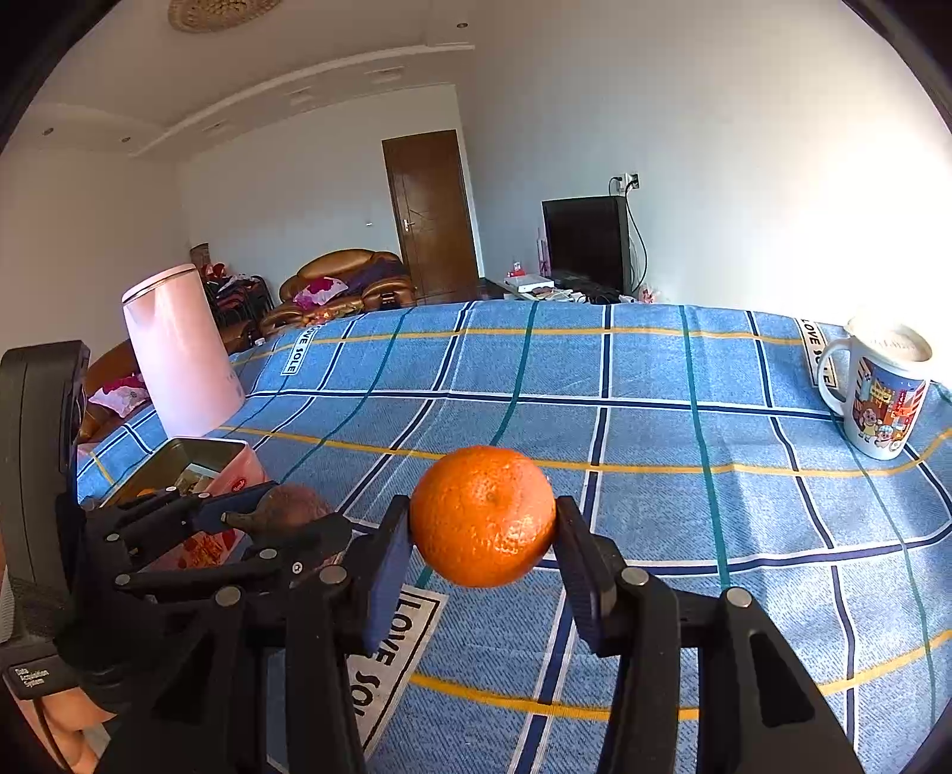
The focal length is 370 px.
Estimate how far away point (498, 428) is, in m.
0.29
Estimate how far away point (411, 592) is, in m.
0.17
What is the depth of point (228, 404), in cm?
40.4
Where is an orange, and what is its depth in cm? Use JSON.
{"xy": [484, 506], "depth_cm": 10.1}
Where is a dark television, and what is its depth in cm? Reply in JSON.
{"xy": [586, 232], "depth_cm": 154.2}
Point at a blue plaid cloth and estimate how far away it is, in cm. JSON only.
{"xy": [692, 439], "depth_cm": 23.7}
